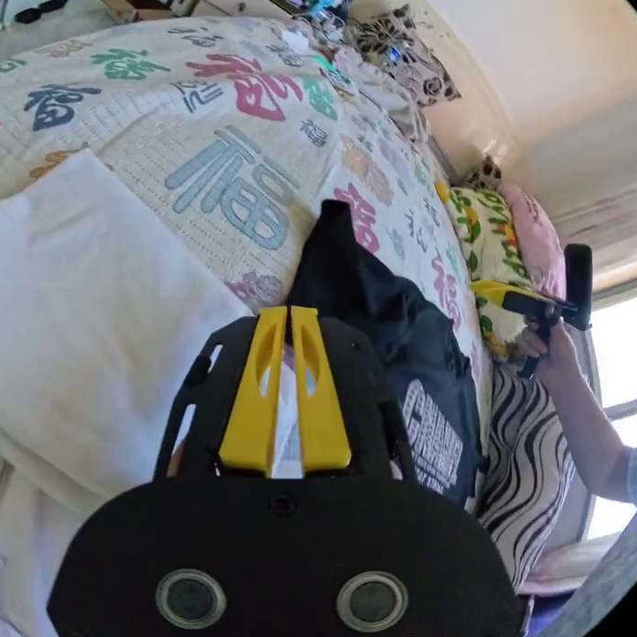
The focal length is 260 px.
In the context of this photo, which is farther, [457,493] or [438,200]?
[438,200]

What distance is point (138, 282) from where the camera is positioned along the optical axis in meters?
0.181

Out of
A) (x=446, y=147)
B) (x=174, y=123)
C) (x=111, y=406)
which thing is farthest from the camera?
(x=446, y=147)

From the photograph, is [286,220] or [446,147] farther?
[446,147]

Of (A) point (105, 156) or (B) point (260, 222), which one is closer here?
(A) point (105, 156)

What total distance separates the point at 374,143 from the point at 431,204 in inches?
16.70

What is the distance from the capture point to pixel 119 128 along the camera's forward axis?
202 mm

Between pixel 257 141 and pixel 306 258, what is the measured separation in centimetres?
23.5

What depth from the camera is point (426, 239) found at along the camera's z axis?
2.730 feet

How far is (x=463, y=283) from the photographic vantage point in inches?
43.38

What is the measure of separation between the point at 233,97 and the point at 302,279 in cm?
37.3

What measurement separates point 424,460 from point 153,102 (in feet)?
2.764

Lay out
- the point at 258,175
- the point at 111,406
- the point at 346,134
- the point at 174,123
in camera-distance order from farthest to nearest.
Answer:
the point at 346,134, the point at 258,175, the point at 174,123, the point at 111,406

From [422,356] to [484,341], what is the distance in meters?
0.943

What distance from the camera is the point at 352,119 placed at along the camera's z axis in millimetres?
727

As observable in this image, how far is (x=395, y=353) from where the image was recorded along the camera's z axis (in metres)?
0.486

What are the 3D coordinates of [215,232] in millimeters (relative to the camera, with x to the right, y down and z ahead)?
(-127, -106, 289)

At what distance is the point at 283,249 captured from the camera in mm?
365

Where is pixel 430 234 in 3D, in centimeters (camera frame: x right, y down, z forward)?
(43.2, -31.0, 89.3)

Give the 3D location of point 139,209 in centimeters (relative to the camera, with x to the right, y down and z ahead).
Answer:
(-16.6, -10.2, 18.8)

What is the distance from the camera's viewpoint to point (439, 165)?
1560mm

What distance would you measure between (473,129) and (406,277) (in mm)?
1966

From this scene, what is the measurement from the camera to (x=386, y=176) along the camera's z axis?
2.446 ft
